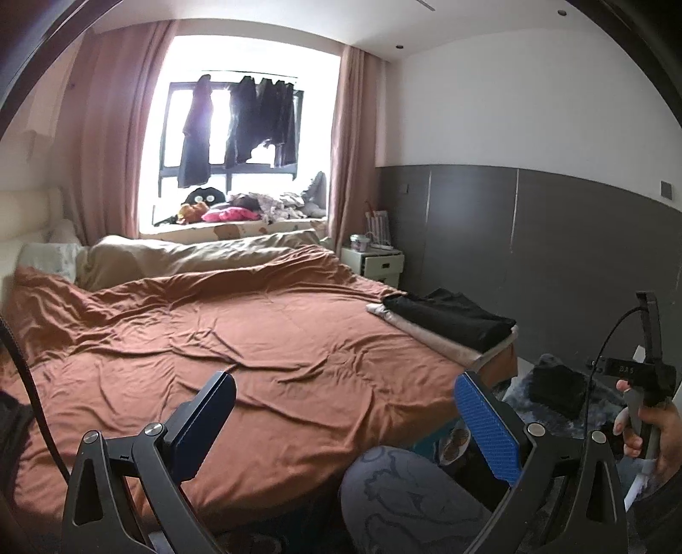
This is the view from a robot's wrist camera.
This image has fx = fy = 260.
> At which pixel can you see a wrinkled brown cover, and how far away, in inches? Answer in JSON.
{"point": [239, 341], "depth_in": 26.0}
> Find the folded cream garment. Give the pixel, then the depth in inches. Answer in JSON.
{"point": [431, 337], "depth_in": 26.1}
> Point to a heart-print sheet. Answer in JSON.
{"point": null}
